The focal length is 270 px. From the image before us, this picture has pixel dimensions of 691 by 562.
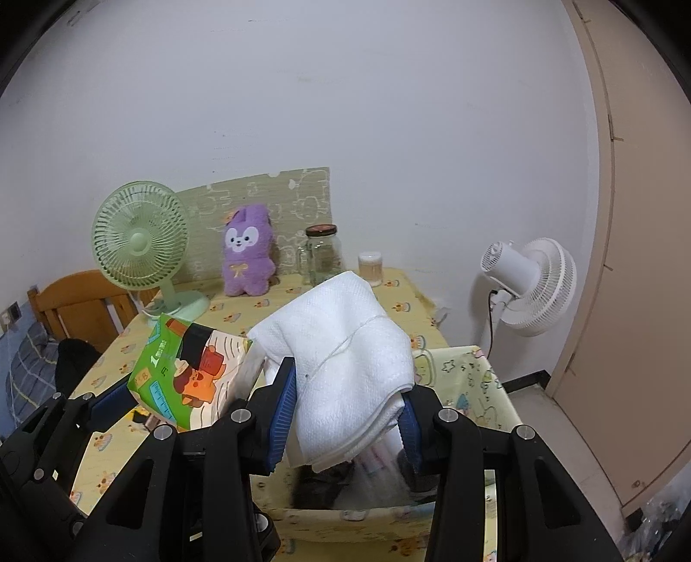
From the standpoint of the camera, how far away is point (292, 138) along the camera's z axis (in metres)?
0.570

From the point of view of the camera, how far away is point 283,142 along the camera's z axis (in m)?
0.572

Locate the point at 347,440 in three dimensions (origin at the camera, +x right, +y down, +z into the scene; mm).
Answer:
(1, 53, 90)

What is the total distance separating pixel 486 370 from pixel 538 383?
1347 millimetres

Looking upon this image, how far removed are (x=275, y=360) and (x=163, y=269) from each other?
1.512ft

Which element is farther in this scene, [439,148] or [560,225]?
[560,225]

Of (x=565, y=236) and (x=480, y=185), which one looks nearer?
(x=480, y=185)

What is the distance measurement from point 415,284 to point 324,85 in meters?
0.616

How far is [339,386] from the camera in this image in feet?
0.324

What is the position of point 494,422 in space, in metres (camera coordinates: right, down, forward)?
(0.128, 0.105, 0.182)

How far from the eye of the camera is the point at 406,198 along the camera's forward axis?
661 mm

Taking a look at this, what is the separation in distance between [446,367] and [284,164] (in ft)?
1.946

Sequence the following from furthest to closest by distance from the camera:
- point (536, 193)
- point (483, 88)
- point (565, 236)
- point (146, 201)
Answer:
point (565, 236) > point (536, 193) > point (483, 88) > point (146, 201)

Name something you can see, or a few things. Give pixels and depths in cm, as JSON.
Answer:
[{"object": "folded white towel", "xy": [341, 346], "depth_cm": 11.0}]

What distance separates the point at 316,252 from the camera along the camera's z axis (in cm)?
59.0

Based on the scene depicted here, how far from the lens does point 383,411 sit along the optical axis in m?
0.086

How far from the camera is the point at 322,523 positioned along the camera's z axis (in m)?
0.112

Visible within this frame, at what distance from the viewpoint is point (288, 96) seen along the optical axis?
516 millimetres
